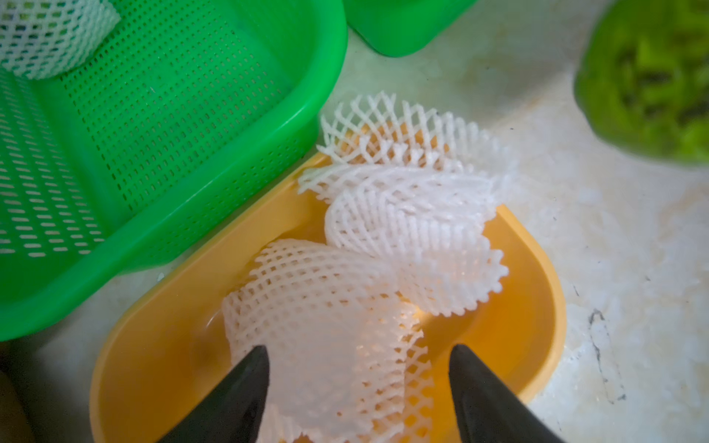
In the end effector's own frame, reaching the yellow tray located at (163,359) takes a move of 0.131 m to the left, 0.066 m down and 0.047 m forward.
